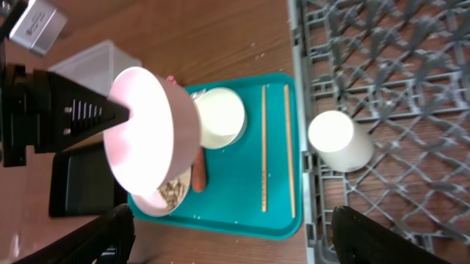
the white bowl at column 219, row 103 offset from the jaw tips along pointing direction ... 375mm
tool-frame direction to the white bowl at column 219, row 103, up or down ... down
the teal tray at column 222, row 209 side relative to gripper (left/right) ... left
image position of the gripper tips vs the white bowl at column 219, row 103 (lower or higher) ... lower
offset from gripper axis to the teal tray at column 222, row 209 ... left 22mm, then down 267mm
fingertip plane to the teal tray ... 294mm
